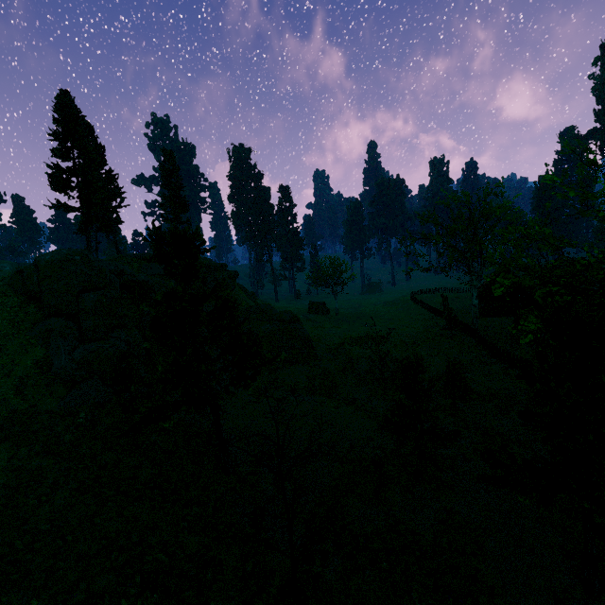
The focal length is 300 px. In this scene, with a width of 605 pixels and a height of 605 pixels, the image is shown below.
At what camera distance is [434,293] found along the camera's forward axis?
70.1 metres

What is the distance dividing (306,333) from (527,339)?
22.8m

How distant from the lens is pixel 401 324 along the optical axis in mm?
44000

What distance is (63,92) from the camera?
93.6 feet

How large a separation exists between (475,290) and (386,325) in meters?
13.5

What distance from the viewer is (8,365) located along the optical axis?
19.5 m

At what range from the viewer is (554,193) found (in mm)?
10789

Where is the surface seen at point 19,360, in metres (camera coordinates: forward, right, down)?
(19.67, -18.41, 3.78)

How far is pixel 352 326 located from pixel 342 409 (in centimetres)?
2432

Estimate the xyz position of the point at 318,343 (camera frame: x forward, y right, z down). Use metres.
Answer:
(37.19, 1.92, 5.06)

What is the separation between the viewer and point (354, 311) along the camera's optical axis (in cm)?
6359

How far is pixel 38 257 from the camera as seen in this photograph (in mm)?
22578

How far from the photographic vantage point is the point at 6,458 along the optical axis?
546 inches

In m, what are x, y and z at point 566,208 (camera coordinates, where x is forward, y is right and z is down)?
(78.31, 68.40, -24.35)

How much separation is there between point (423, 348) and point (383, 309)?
1101 inches

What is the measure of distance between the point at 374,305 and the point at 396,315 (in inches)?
636

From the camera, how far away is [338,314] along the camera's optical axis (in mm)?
55906
